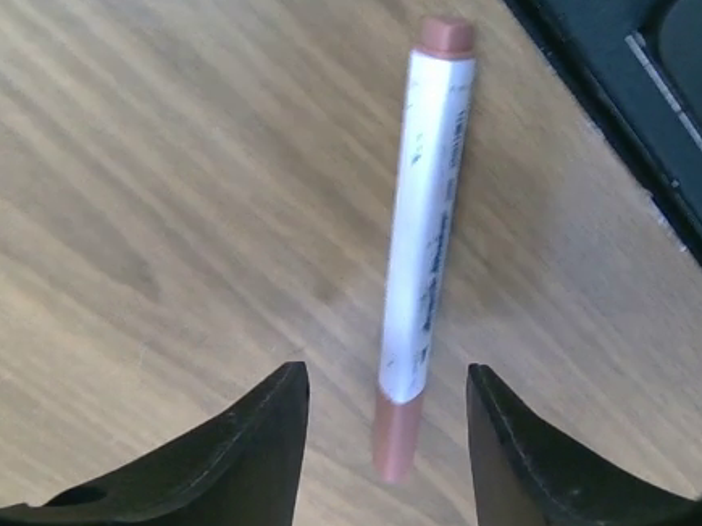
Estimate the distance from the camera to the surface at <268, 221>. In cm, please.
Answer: about 15.7 centimeters
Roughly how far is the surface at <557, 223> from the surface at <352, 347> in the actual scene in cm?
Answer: about 6.3 centimeters
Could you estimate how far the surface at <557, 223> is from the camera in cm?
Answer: about 14.7 centimeters
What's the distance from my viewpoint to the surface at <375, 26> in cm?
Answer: about 13.3 centimeters
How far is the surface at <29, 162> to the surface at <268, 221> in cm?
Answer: about 5.8 centimeters
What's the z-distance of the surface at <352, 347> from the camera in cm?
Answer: about 17.1 centimeters
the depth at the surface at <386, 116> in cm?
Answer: about 14.2 centimeters
